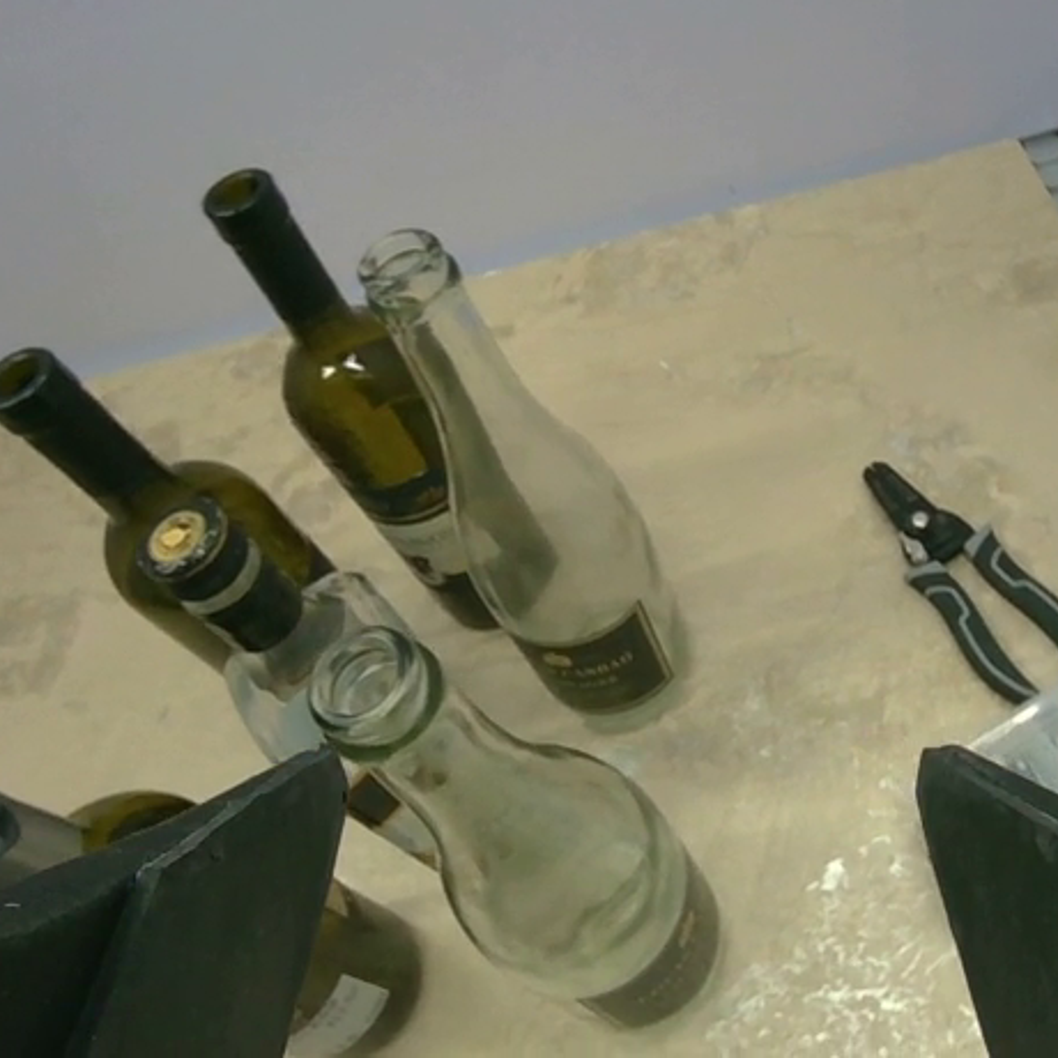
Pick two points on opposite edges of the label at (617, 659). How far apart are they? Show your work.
Real span ≈ 5.9 cm
Opposite edges: (543, 681), (660, 648)
Span in pixels = √((660 − 543)² + (681 − 648)²) = 122 px
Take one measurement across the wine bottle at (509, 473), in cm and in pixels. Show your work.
Real span ≈ 5.9 cm
Opposite edges: (454, 511), (573, 432)
Span in pixels = √((573 − 454)² + (511 − 432)²) = 143 px
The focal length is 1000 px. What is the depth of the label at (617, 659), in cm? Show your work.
Distance from the camera = focal length × real span / span in pixels = 1000 × 5.9 / 122 = 48.4 cm
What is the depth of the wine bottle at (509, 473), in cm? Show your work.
Distance from the camera = focal length × real span / span in pixels = 1000 × 5.9 / 143 = 41.3 cm
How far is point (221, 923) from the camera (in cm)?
10.1
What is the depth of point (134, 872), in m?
0.090
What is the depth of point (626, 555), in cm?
44.0
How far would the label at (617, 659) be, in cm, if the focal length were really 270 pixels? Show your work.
Distance from the camera = focal length × real span / span in pixels = 270 × 5.9 / 122 = 13.1 cm
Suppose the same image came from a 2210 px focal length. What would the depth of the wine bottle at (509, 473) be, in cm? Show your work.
Distance from the camera = focal length × real span / span in pixels = 2210 × 5.9 / 143 = 91.2 cm
